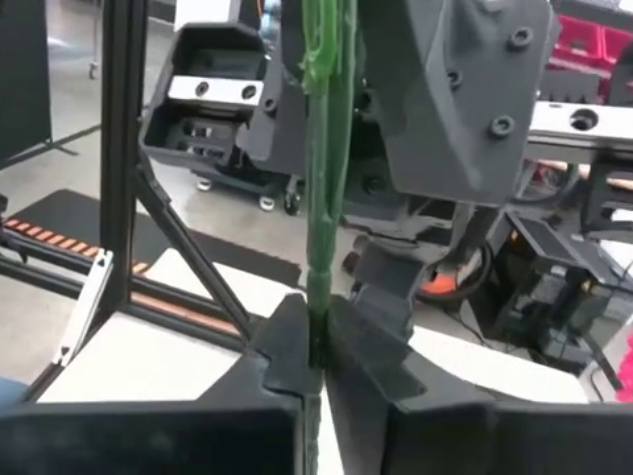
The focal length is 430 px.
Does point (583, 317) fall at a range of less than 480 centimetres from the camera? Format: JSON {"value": true}
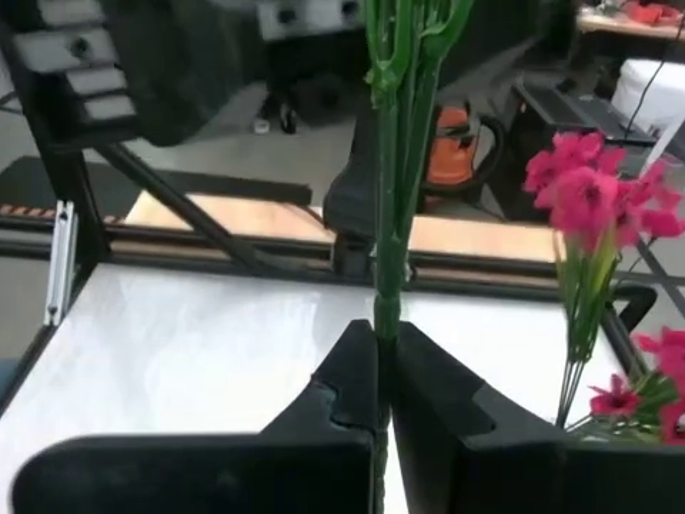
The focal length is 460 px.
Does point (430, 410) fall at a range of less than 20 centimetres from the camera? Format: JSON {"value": true}
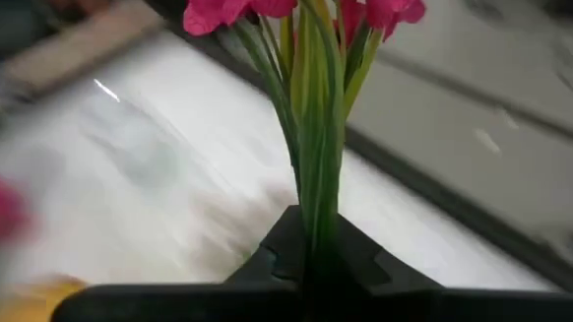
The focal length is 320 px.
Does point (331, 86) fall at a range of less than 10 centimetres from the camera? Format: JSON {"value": true}
